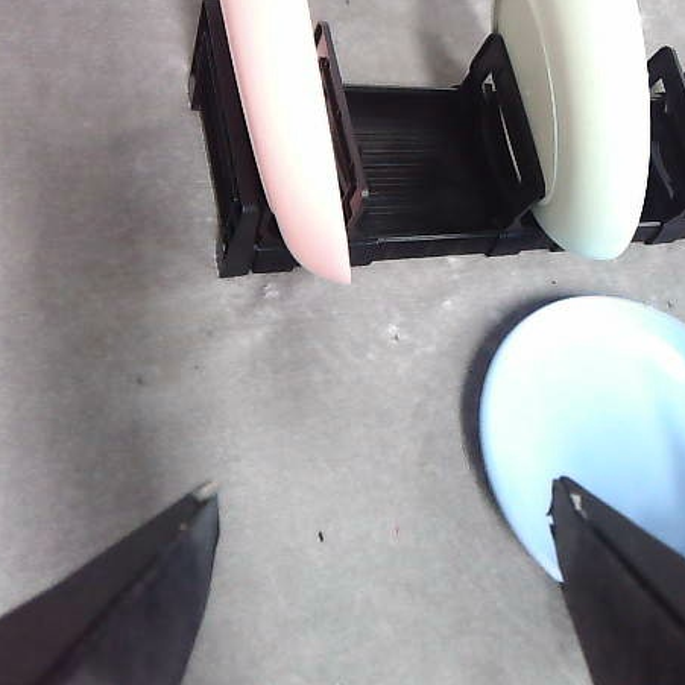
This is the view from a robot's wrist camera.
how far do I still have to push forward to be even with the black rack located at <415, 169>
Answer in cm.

35.0 cm more.

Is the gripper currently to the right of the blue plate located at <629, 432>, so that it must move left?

No.

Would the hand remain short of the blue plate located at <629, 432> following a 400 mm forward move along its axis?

No.

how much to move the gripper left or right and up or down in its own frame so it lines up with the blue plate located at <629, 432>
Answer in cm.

Aligning the claw with the blue plate located at <629, 432> in the gripper's own frame takes 15.8 cm right and 14.6 cm down.

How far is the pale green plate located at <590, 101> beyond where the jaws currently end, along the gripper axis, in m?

The pale green plate located at <590, 101>: 0.216 m.

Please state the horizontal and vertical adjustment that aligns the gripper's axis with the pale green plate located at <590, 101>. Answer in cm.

To center the pale green plate located at <590, 101> on the tool axis, the gripper moves 8.8 cm right and 6.2 cm up.

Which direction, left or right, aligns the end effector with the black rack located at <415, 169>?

Right!

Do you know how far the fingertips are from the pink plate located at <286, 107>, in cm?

About 16.8 cm from the pink plate located at <286, 107>.

